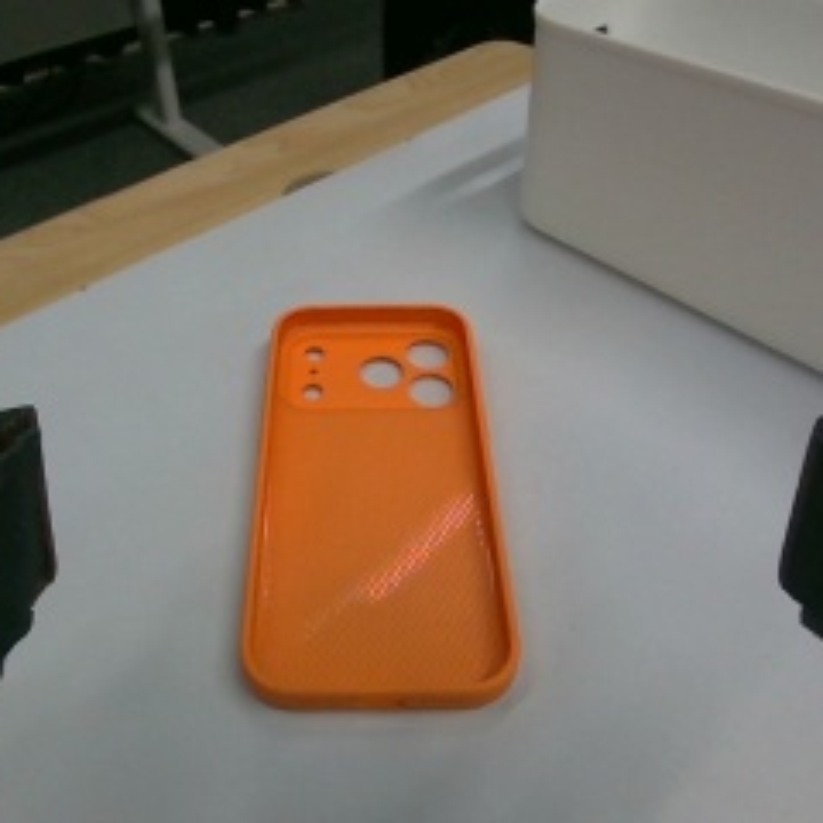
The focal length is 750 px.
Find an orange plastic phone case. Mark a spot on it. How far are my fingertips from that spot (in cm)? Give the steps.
Where the fingertips would meet: pixel (412, 425), depth ≈ 11.2 cm
Orange plastic phone case: pixel (378, 625), depth ≈ 21.1 cm
Forward = object depth - fingertip depth = 21.1 - 11.2 = 9.9 cm
Right of the fingertips ≈ -0.1 cm
Down from the fingertips ≈ 5.8 cm
Straight-line distance = √(forward² + right² + down²) = √(9.9² + (-0.1)² + 5.8²) = 11.5 cm
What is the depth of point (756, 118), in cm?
24.3
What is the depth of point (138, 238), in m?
0.391
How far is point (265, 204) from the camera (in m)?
0.410
